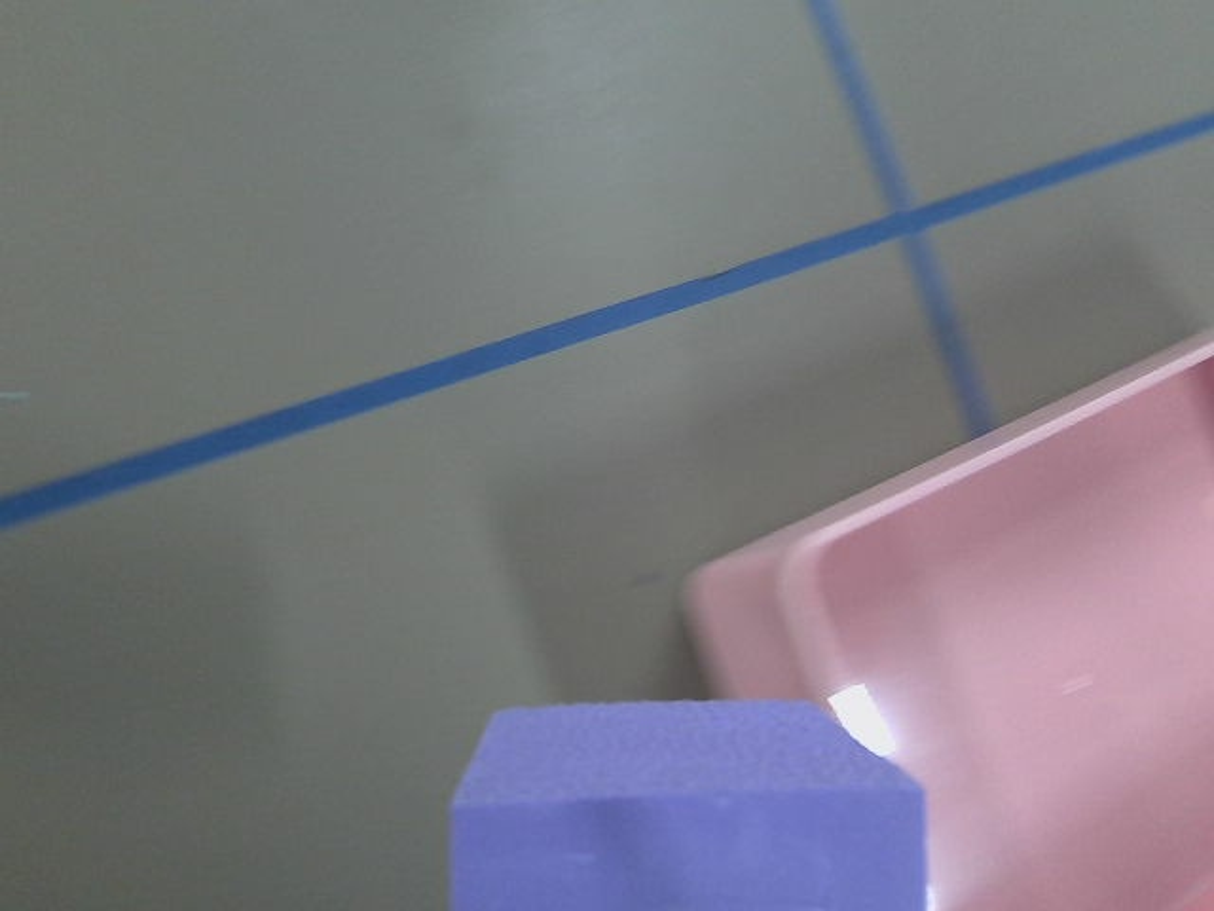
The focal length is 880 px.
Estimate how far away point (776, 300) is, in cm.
40.3
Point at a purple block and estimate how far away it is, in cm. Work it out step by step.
Pixel: (685, 809)
Opposite edges: (454, 806), (922, 806)
Span in pixels = 922 - 454 = 468 px
True span ≈ 5.9 cm
Distance = focal length * true span / span in pixels = 880 * 5.9 / 468 = 11.1 cm
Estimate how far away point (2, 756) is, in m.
0.276
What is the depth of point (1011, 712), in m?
0.407
